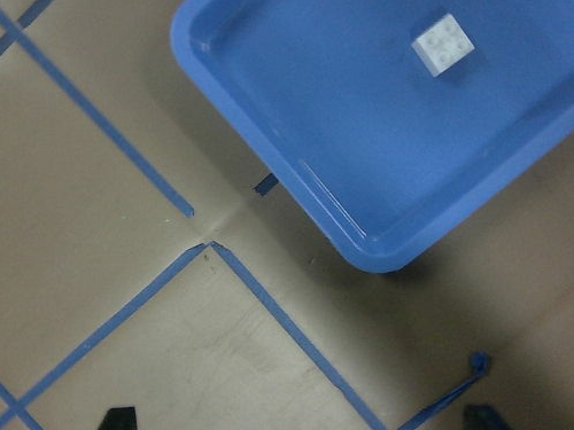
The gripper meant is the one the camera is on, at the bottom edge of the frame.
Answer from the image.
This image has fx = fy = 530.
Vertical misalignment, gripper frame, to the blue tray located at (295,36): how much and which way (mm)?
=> 176 up
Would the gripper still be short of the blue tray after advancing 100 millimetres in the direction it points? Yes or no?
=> Yes.
